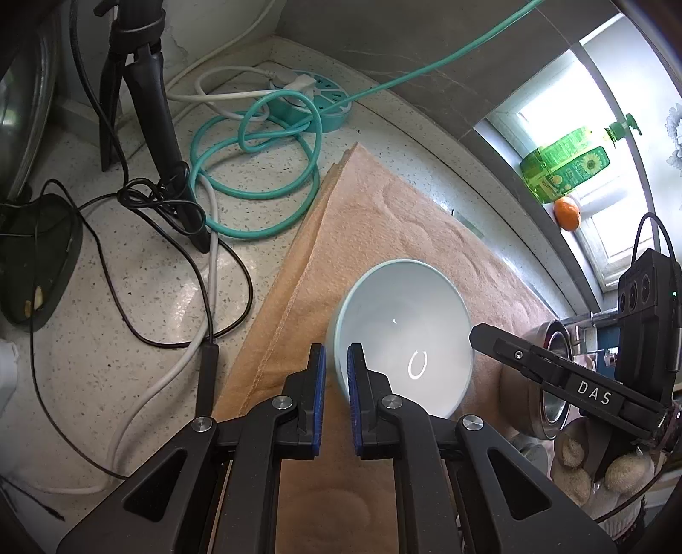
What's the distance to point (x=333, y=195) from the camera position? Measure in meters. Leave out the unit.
0.220
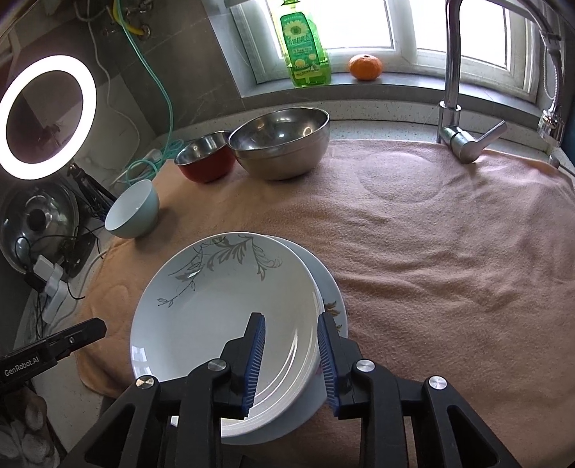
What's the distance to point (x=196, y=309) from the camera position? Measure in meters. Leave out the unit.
0.217
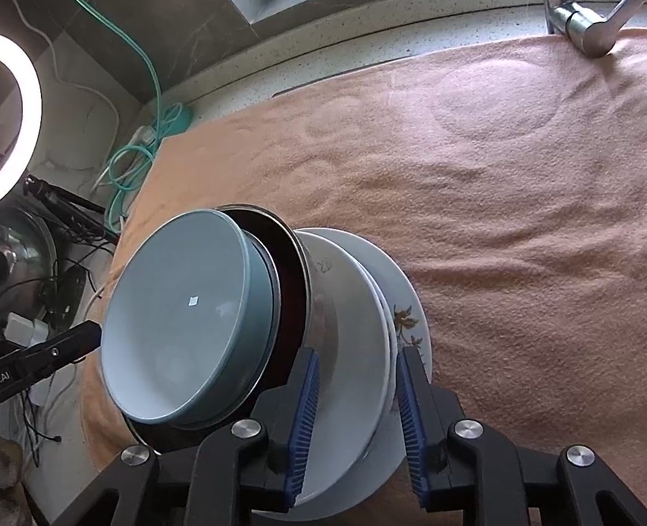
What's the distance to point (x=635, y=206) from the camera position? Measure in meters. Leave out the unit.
0.181
